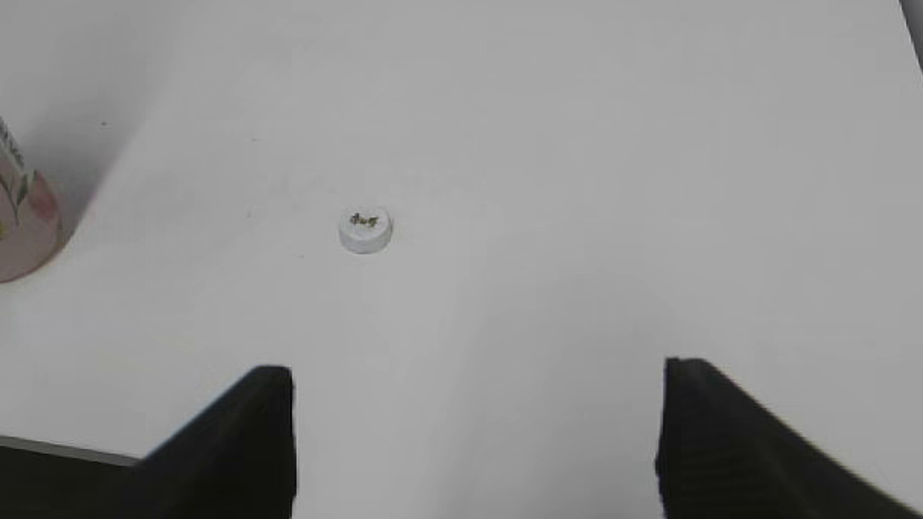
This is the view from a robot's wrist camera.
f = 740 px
How far do I need to slide sideways to line up with the bottle?
Answer:
226 mm to the left.
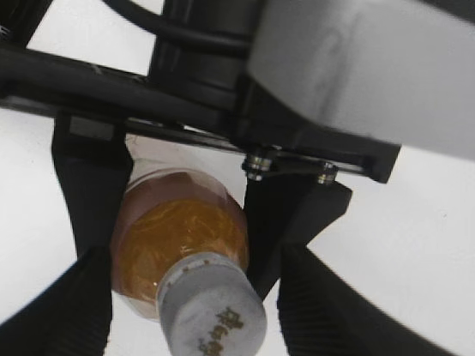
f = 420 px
How far do I need to slide sideways to line up with the bottle?
Answer:
6 mm to the left.
